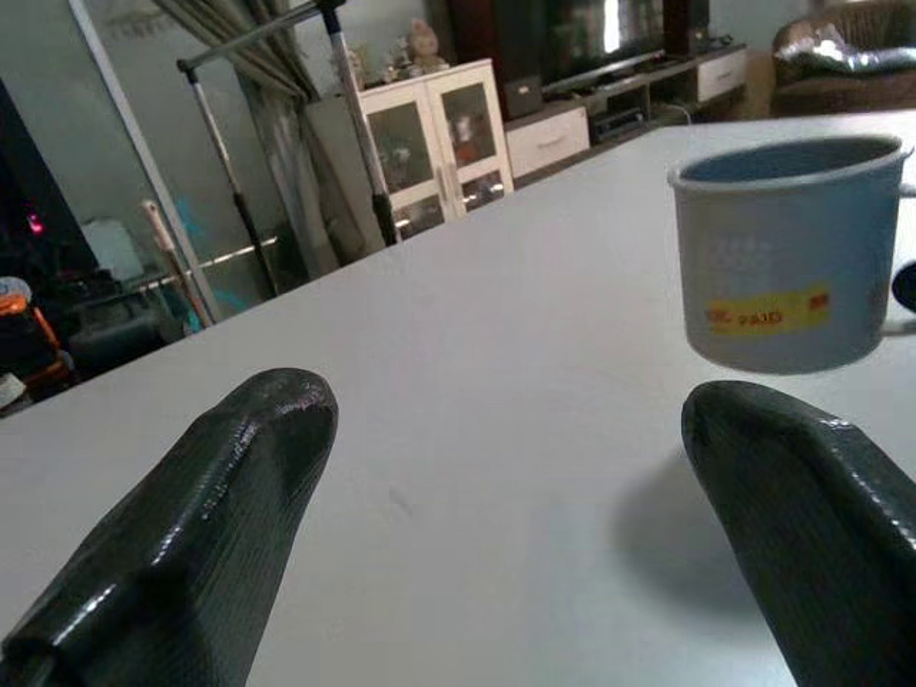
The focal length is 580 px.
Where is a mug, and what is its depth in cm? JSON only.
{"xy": [787, 225], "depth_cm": 21.3}
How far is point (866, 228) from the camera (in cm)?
21.3
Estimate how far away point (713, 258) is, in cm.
23.6
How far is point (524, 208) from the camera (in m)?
0.810
